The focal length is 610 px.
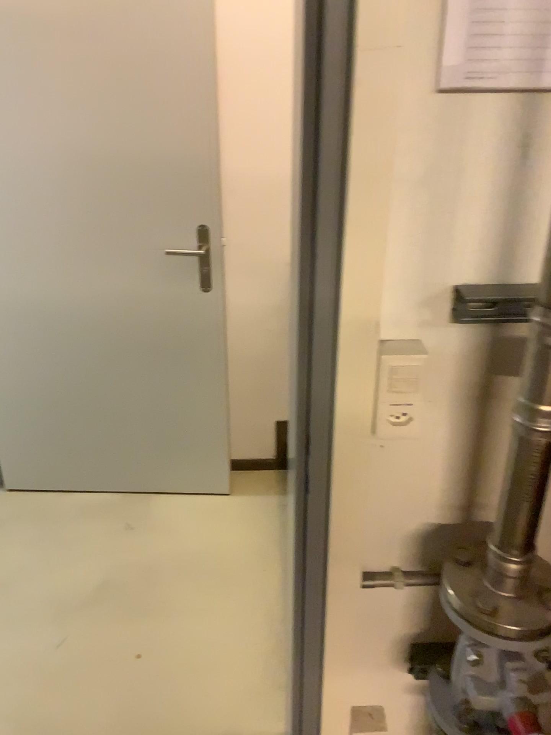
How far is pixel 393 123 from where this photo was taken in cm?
73

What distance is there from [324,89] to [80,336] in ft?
5.47

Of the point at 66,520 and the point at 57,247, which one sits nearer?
the point at 57,247

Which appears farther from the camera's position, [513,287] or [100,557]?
[100,557]

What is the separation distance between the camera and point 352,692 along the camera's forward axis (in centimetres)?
115

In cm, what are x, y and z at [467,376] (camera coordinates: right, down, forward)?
(29, 2, 92)

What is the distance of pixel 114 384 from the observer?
229 cm

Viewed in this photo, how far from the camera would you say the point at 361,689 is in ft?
3.82

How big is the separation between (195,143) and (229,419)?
3.55 feet

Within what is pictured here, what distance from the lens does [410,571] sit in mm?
1068

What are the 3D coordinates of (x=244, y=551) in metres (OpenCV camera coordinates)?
(-0.11, 0.68, 2.17)

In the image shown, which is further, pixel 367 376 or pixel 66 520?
pixel 66 520

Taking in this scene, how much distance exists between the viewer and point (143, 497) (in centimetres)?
245

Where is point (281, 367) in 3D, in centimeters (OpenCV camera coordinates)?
(3, 3, 244)

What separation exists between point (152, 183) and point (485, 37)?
1417 millimetres

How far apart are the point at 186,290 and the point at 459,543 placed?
4.44 feet

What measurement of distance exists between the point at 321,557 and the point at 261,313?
4.69 feet

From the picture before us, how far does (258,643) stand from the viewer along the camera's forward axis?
1.80 m

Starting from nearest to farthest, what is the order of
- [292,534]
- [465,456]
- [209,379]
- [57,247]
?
1. [465,456]
2. [292,534]
3. [57,247]
4. [209,379]

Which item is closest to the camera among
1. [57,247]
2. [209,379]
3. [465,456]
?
[465,456]

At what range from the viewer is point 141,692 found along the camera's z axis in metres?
1.66

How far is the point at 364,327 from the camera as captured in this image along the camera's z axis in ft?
2.76

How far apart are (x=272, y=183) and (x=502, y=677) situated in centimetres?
171
